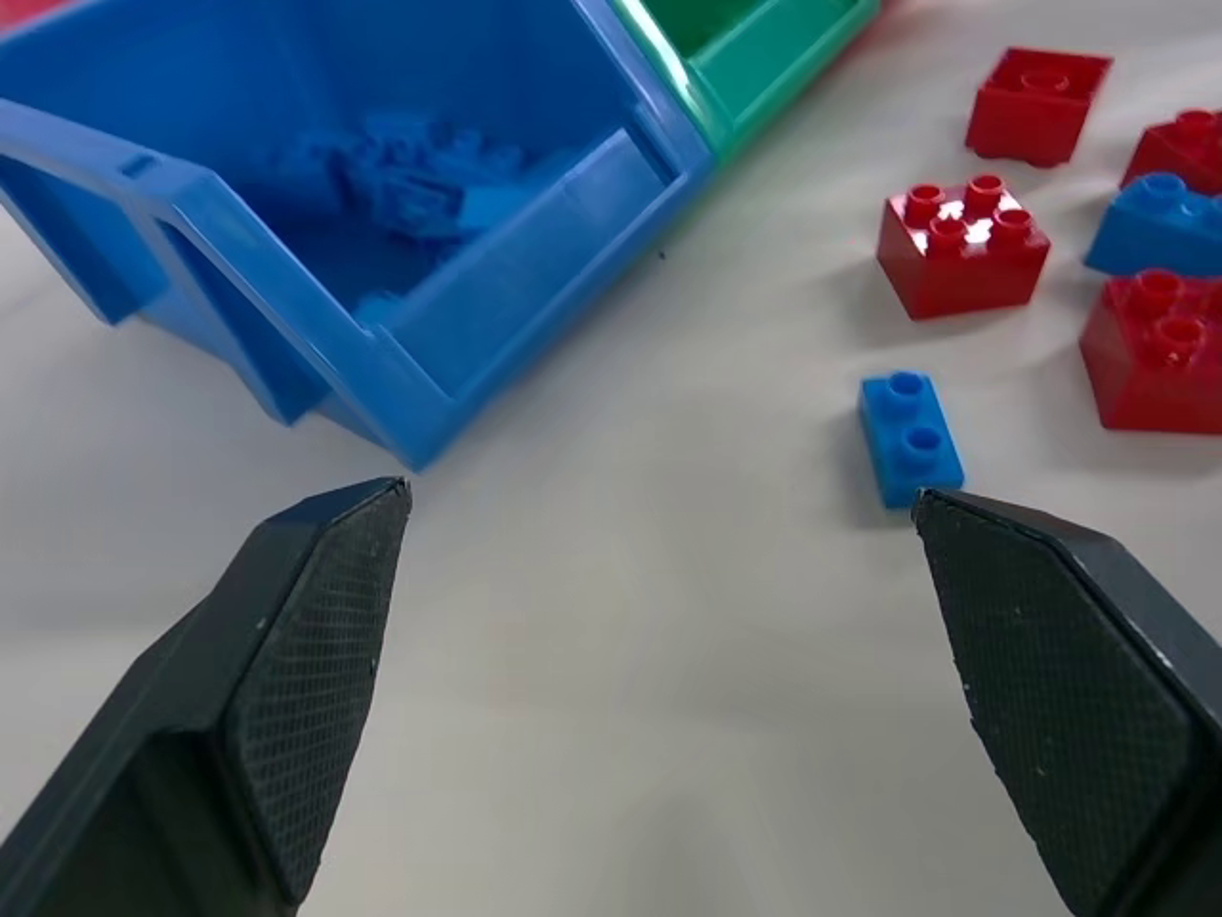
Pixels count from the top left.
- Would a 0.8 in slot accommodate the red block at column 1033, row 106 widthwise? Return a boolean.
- False
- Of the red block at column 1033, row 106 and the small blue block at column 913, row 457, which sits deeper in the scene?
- The red block lies farther out.
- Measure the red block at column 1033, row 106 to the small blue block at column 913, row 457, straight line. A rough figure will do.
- Roughly 0.15 m in a straight line.
